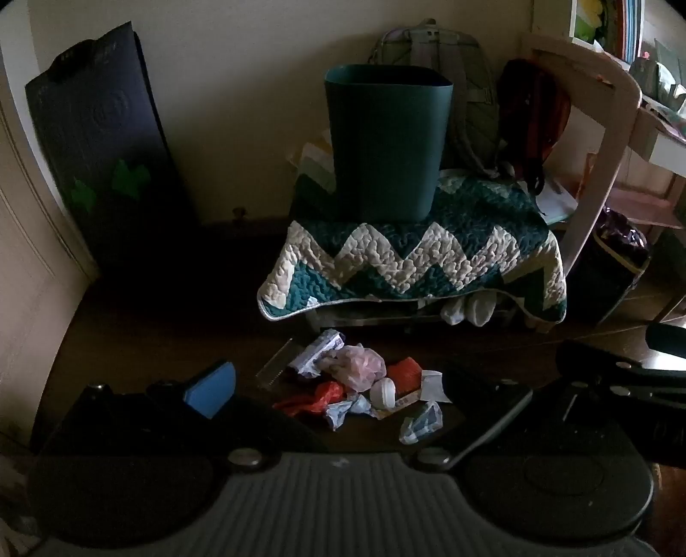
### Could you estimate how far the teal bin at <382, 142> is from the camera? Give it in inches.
~19.8in.

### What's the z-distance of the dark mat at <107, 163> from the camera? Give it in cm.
~83.6cm.

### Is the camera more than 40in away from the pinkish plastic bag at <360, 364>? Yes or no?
No.

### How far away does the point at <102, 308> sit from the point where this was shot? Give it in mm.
~1041mm.

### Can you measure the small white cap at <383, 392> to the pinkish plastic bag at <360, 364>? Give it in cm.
~9.2cm.

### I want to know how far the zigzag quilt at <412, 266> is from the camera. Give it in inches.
~25.9in.

